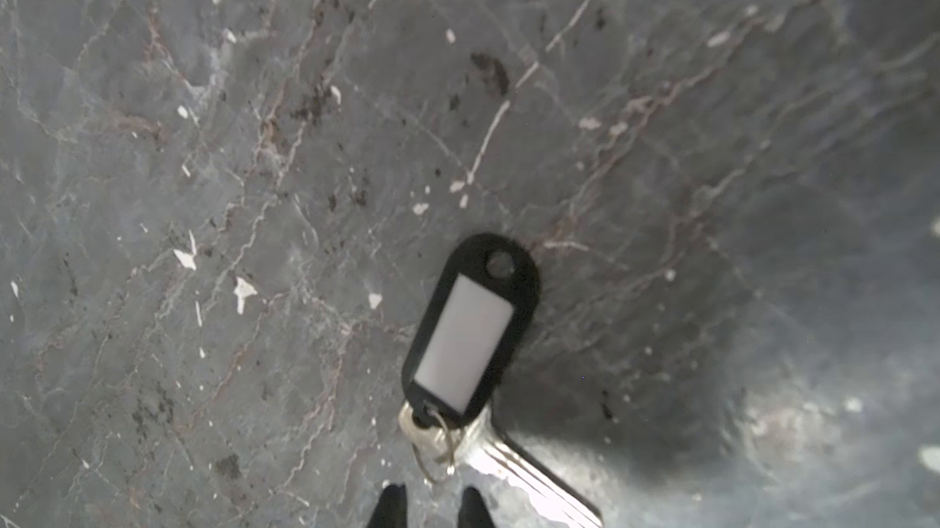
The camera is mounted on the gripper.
The longest measurement of the key fob at (482, 303) is around 1.8 inches.
The width across the key fob at (482, 303) works out to 0.9 inches.
The Euclidean distance from the key fob at (482, 303) to the silver key at (474, 446) measures 1.5 inches.
Looking through the camera, the silver key at (474, 446) is about 4.4 inches away.
